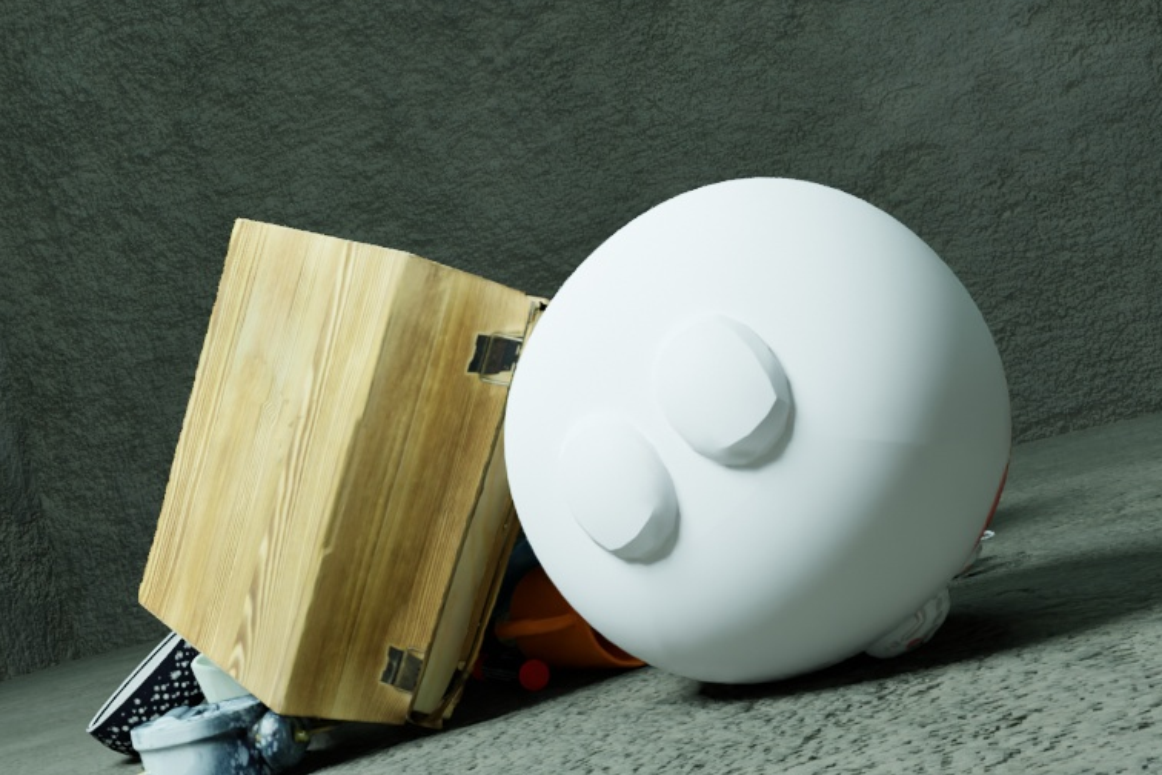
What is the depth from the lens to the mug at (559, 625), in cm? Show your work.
Edges: (530, 570), (638, 667)
Physical size parallel to the image plane ≈ 10.0 cm
Size in the image = √((638 - 530)² + (667 - 570)²) = 145 px
Focal length ≈ 1410 px
Depth = focal length · physical size / size in the image = 1410 · 10.0 / 145 = 97.2 cm
